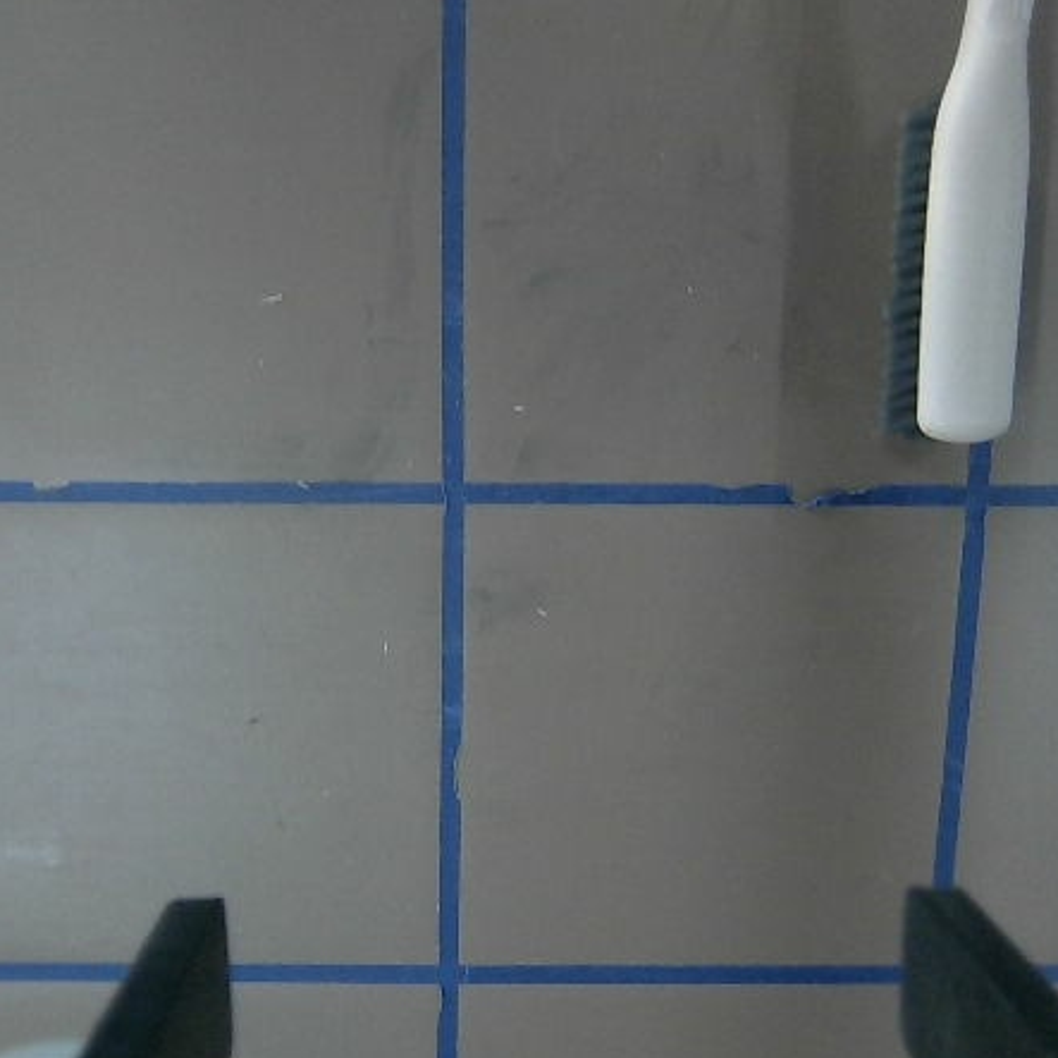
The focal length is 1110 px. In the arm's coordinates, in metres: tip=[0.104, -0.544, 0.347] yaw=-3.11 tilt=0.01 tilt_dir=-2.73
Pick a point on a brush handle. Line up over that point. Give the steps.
Brush handle: pixel (980, 158)
Where the gripper would land: (502, 570)
Error right in the image ≈ 0.184 m
Error up in the image ≈ 0.164 m
Image right, in the arm's axes = (cos(yaw), sin(yaw)) = (cos(-3.11), sin(-3.11)) = (-1.000, -0.032)
Image up, in the arm's axes = (-sin(yaw), cos(yaw)) = (0.032, -1.000)
Move = error right × image right + error up × image up = 0.184 × (-1.000, -0.032) + 0.164 × (0.032, -1.000) = (-0.179, -0.170) m
New position = tip + move = (0.104, -0.544) + (-0.179, -0.170) = (-0.075, -0.714) m
Length of the move = √((-0.179)² + (-0.170)²) = 0.247 m
Lined up to begin with (within 0.02 m)? 0.247 ≥ 0.02, so no
